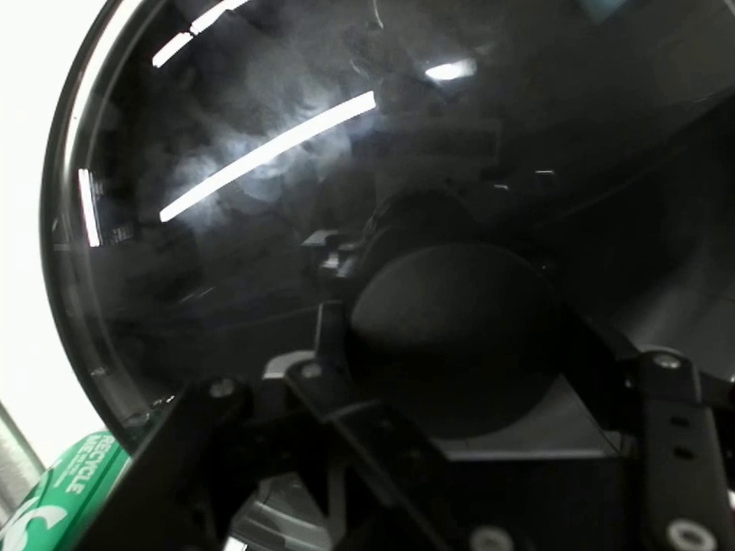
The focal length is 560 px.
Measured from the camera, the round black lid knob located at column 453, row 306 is 15 cm away.
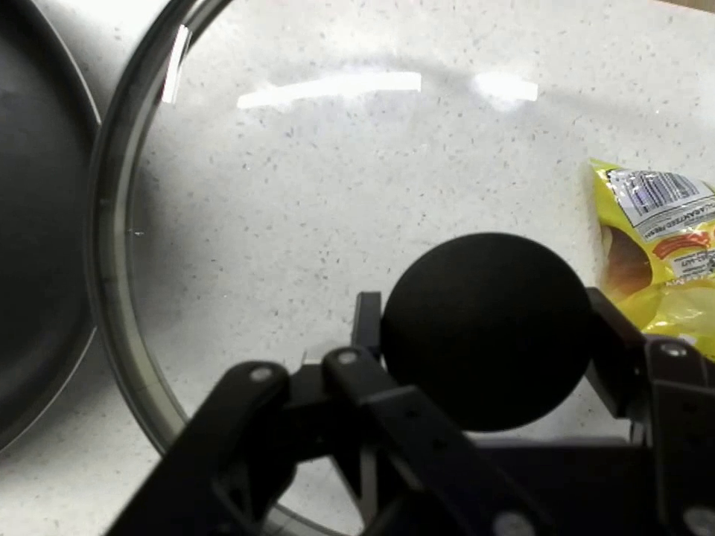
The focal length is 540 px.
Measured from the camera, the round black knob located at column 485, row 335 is 15 cm away.
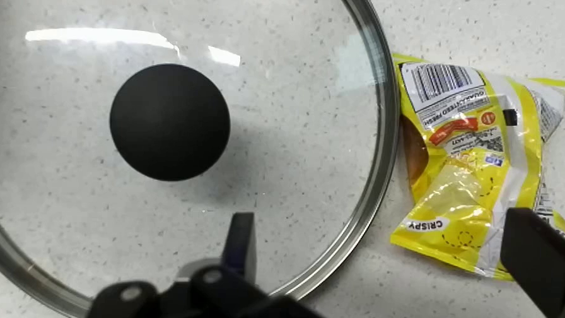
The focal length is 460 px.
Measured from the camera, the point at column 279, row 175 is 31 cm away.
